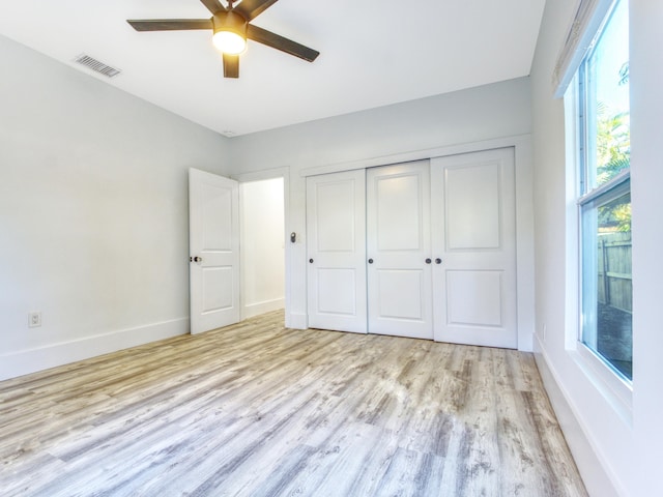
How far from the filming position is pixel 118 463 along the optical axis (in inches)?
56.3

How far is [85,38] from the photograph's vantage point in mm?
2508

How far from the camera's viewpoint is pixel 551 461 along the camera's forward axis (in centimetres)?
140

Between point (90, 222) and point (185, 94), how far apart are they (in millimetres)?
1592

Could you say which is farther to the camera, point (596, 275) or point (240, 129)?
point (240, 129)

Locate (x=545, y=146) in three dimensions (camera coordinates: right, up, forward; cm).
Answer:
(150, 71, 226)

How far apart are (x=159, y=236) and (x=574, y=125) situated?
3782 millimetres

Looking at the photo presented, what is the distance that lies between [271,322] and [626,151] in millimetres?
4039

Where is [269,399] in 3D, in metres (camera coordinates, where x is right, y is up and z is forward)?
(-0.39, -0.97, 2.06)

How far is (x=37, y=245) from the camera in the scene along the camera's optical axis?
8.68 ft

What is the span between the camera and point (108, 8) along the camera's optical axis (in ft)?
7.23

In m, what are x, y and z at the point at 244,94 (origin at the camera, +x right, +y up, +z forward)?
(-0.91, 1.62, 3.39)

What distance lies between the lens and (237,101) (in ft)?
11.7

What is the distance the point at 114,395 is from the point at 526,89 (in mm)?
4247

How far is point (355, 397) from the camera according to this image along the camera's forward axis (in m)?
2.08

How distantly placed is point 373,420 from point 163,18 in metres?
3.07

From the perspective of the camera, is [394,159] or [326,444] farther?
[394,159]

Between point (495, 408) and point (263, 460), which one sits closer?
point (263, 460)

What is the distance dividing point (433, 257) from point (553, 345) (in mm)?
1509

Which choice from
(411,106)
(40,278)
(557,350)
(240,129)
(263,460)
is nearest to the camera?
(263,460)

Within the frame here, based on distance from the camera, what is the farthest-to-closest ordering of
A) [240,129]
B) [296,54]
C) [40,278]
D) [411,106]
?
[240,129], [411,106], [40,278], [296,54]

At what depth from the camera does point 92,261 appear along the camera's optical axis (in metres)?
3.01

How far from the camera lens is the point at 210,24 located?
202cm
